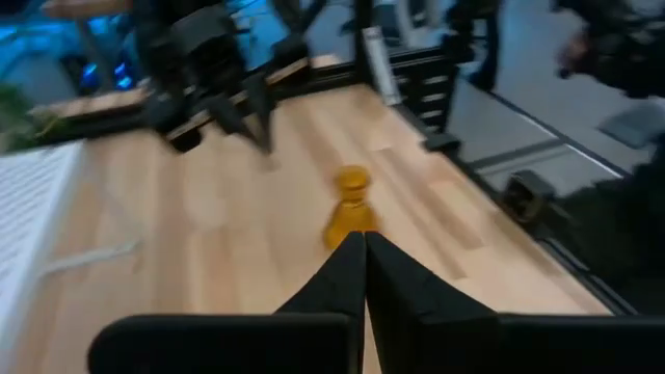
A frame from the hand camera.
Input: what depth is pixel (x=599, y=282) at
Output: About 35.2 centimeters.
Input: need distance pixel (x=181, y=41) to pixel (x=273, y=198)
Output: Looks like 23.5 centimeters.
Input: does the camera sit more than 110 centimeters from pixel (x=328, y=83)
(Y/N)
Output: N.
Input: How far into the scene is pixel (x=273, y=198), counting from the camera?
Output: Roughly 48.7 centimeters from the viewpoint.
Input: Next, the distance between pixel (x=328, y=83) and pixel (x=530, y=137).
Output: Roughly 190.4 centimeters in a straight line.
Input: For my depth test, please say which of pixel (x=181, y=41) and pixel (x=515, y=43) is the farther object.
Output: Pixel (x=515, y=43) sits farther back.
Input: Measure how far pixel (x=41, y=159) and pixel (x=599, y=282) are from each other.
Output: Straight line: 57.3 centimeters.
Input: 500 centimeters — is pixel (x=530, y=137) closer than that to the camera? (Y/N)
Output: Y.
